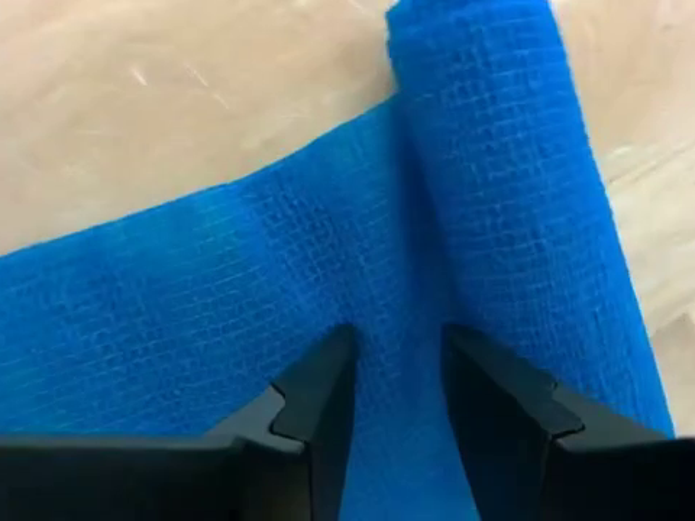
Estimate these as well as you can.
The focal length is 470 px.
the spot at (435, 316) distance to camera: 10.7 centimeters.
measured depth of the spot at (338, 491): 8.0 centimeters.
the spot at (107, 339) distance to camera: 9.8 centimeters.
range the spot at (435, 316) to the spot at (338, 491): 4.4 centimeters.
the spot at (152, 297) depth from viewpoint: 9.8 centimeters.
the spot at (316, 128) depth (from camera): 10.2 centimeters.
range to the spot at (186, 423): 10.2 centimeters.
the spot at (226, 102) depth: 9.9 centimeters.
